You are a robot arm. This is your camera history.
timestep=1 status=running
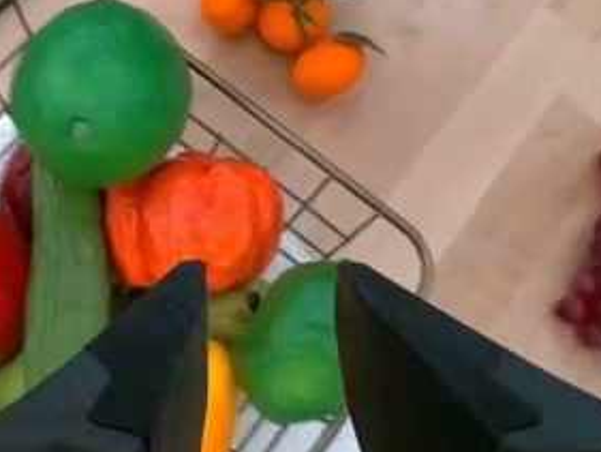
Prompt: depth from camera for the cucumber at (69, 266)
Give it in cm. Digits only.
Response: 27.1

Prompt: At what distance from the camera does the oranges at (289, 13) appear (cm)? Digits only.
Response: 40.7

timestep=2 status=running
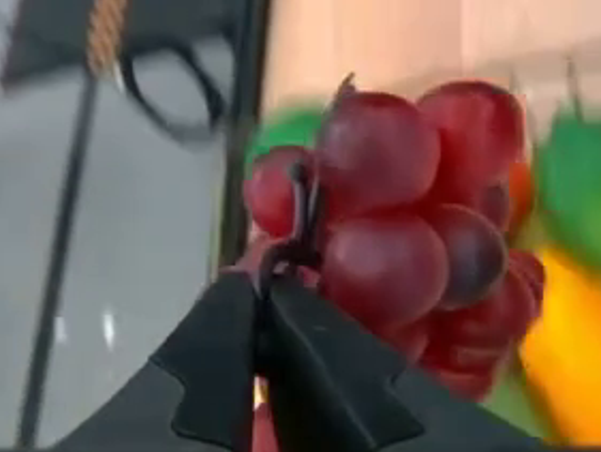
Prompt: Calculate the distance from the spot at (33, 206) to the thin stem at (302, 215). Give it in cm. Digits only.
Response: 207.0

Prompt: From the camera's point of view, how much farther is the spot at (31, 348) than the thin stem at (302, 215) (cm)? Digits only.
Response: 172.8

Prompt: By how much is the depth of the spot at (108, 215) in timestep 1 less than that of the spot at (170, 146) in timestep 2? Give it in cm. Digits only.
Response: 152.1

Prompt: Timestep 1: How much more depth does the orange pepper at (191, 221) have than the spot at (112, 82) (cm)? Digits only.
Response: 3.9

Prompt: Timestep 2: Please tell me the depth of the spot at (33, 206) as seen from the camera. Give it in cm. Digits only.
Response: 201.3

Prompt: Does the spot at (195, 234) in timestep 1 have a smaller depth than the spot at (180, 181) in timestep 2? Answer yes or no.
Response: yes

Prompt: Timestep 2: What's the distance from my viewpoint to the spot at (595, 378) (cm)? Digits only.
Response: 30.2

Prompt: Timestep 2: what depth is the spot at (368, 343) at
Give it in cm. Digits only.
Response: 7.9

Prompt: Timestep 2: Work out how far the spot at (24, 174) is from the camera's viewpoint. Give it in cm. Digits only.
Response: 208.6

